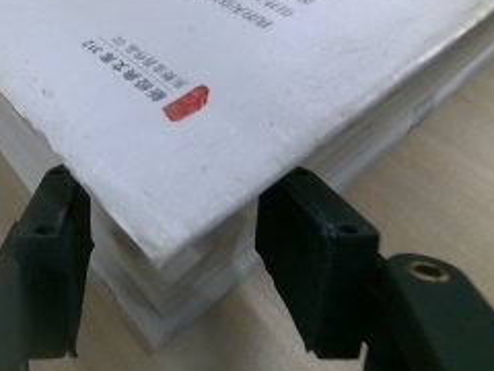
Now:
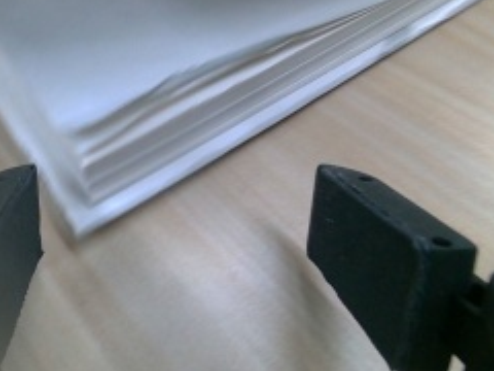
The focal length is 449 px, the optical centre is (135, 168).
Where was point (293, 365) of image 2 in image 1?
out of view
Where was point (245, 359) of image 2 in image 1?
out of view
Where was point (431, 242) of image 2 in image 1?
on the gripper
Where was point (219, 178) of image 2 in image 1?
hidden
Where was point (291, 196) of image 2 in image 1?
hidden
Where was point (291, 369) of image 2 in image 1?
out of view
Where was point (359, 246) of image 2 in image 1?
on the gripper
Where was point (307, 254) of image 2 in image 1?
on the gripper
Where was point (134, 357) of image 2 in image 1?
out of view
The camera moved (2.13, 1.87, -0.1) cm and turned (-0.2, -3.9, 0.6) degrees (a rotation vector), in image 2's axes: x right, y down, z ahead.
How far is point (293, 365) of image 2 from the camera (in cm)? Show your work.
Same point in image 1: out of view, so can't triangulate
Depth by eye ≈ 10.3 cm
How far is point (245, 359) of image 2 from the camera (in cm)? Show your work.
Same point in image 1: out of view, so can't triangulate
Depth by eye ≈ 10.4 cm
